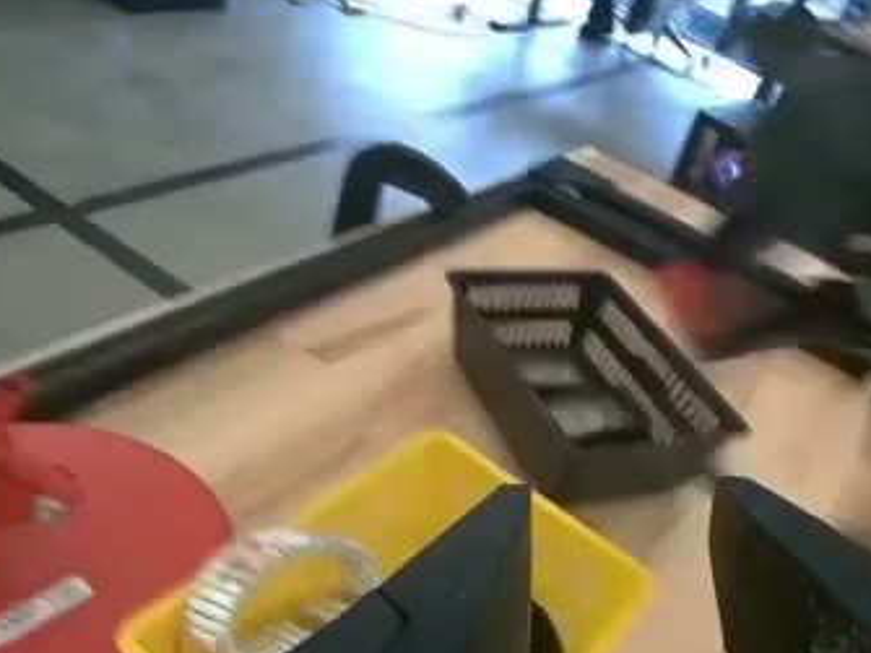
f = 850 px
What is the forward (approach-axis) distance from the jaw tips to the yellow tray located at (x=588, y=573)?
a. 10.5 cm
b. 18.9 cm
b

